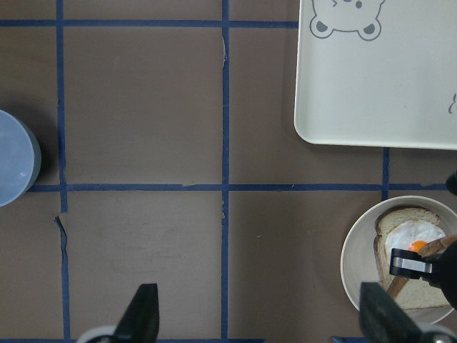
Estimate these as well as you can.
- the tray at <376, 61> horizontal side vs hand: right
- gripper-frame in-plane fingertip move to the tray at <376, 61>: right 19.9 cm; up 18.3 cm
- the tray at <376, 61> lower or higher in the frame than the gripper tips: higher
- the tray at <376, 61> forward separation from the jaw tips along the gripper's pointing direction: 34.8 cm
